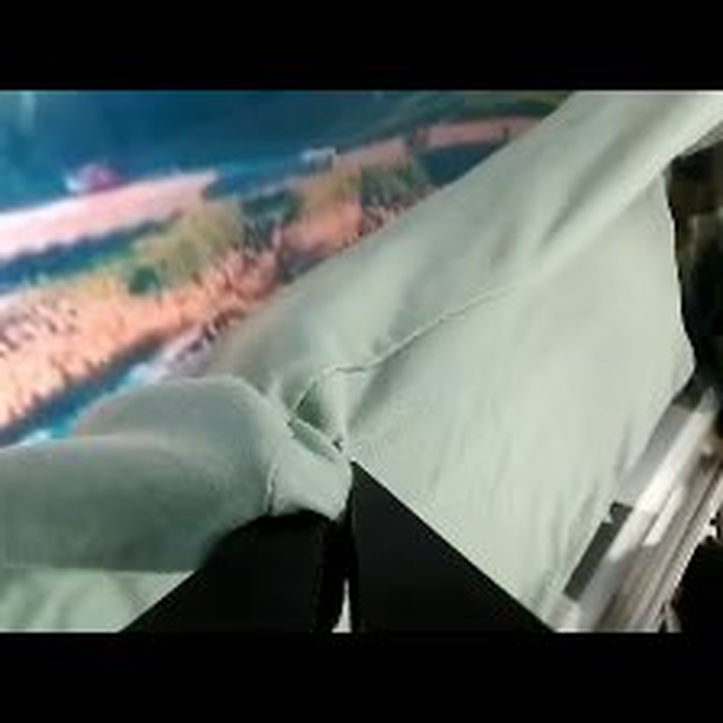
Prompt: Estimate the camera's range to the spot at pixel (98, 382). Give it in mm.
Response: 313 millimetres.

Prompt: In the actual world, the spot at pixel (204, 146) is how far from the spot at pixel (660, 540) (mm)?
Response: 629 millimetres.

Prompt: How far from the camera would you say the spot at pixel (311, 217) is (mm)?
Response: 391 millimetres.

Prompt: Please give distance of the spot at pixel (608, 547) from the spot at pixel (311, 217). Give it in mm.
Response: 436 millimetres.

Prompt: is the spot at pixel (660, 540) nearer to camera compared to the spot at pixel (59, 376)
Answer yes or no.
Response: No.

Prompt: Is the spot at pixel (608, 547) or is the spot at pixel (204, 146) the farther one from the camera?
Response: The spot at pixel (608, 547).

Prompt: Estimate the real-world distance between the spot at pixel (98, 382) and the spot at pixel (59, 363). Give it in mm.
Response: 18 millimetres.

